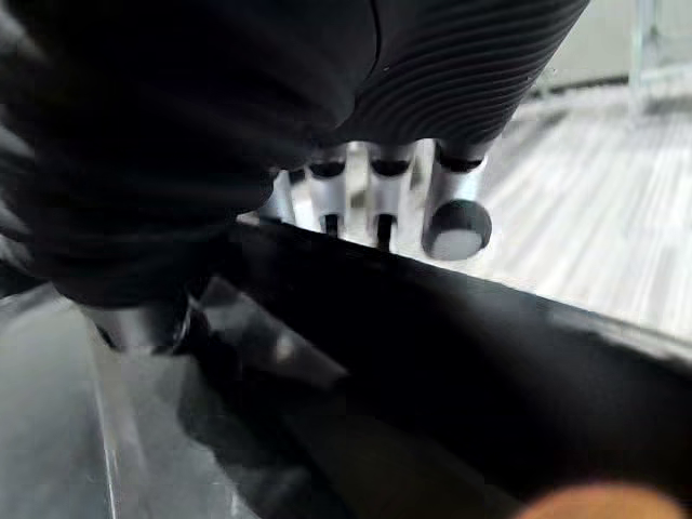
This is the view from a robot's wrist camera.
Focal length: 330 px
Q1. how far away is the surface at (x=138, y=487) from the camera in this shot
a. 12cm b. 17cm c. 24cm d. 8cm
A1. d. 8cm

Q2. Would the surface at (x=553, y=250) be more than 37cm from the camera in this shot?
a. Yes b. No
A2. a. Yes

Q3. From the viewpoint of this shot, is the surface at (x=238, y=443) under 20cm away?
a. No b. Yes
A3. b. Yes

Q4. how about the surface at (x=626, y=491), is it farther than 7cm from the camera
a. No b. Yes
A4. a. No

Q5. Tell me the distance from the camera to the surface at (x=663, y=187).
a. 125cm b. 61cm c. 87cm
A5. c. 87cm

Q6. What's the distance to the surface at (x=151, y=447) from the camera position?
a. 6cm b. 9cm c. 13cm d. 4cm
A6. b. 9cm

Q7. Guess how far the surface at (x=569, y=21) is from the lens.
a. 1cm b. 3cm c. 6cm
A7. c. 6cm

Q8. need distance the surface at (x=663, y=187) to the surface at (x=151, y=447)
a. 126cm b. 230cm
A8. a. 126cm

